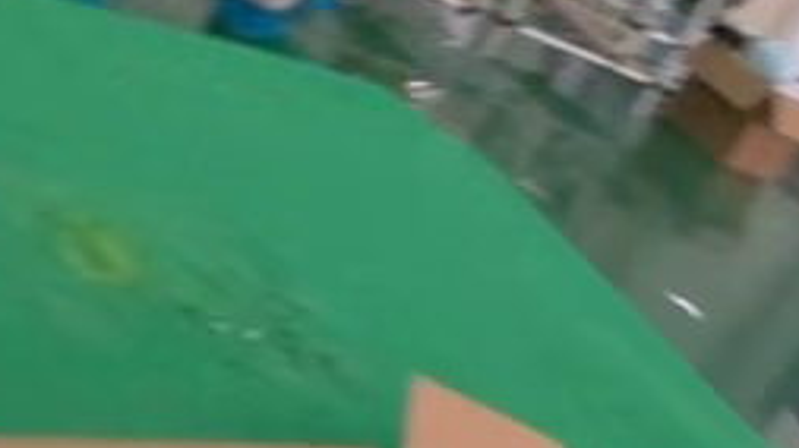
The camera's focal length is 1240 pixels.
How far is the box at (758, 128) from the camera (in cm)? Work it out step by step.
Real size ~ 59.6 cm
Edges: (689, 81), (796, 154)
Size in pixels = sqrt((796 - 689)**2 + (154 - 81)**2) = 130 px
Depth = focal length * real size / size in pixels = 1240 * 59.6 / 130 = 568.5 cm
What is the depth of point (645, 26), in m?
5.608
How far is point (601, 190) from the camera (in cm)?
418.3
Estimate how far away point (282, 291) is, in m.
0.613
